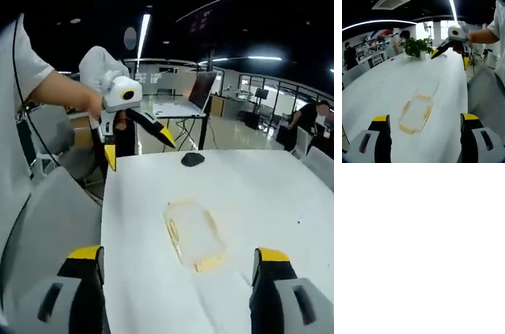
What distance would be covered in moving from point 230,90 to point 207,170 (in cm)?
535.6

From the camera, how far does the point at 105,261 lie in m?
0.244

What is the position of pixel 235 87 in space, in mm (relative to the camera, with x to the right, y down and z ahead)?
(2509, -3068, 4508)

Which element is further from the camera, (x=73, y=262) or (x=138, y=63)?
(x=138, y=63)

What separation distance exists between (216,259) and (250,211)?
20.0cm

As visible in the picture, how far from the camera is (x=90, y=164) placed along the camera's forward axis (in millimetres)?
928

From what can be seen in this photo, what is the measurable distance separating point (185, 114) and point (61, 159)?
101.7cm

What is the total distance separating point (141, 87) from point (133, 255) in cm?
35.0

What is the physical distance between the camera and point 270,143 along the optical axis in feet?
10.337

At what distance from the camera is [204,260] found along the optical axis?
258 mm

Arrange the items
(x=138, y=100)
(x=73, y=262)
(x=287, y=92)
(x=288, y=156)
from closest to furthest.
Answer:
(x=73, y=262), (x=138, y=100), (x=288, y=156), (x=287, y=92)

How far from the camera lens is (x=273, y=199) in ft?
1.372

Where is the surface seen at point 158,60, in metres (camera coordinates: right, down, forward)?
(-0.367, -4.045, 4.460)

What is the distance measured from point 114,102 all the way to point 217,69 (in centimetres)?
599.6

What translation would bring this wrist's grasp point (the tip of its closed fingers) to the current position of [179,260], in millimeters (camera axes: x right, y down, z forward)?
(6, 131, 138)

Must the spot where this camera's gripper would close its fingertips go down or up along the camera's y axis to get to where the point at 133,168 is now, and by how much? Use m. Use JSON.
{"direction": "up", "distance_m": 0.058}

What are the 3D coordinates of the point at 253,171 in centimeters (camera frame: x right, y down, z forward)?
(37.4, 1.5, 56.3)

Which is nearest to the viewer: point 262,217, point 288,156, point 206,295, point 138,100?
point 206,295

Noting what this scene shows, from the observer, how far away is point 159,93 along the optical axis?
511.8 centimetres

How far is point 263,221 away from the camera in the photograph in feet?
1.117

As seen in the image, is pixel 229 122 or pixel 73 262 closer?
pixel 73 262

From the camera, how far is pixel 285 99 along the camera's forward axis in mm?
3502

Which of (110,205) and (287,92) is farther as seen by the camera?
(287,92)

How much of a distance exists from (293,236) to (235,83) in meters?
5.798

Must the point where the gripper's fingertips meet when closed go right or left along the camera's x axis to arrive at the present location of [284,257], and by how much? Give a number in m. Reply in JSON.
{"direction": "right", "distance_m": 0.058}

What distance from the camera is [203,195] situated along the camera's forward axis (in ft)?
1.414

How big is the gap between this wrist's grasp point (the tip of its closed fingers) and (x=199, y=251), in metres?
0.203
